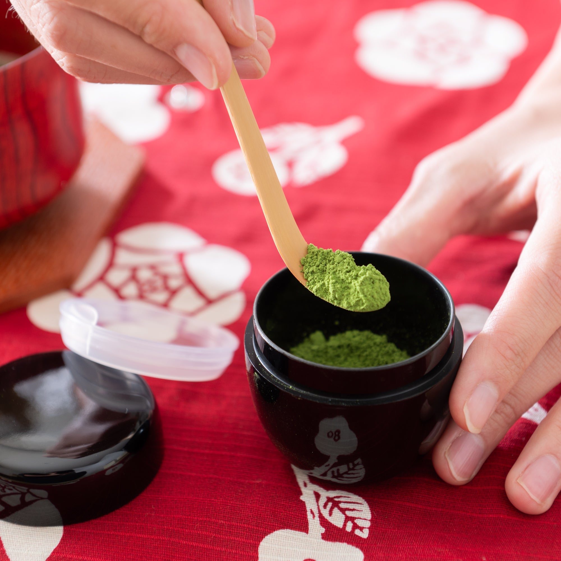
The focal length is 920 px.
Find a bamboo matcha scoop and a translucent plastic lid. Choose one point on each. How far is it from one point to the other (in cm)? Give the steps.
Bamboo matcha scoop: pixel (285, 229), depth ≈ 27.6 cm
Translucent plastic lid: pixel (146, 340), depth ≈ 28.8 cm
Offset in the image plane ≈ 5.5 cm
Depth offset = 28.8 - 27.6 = 1.2 cm
Total distance = sqrt(offset in the image plane^2 + depth offset^2) = sqrt(5.5^2 + 1.2^2) = 5.6 cm
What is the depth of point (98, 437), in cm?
27.4
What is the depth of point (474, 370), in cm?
26.7
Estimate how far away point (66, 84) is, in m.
0.358
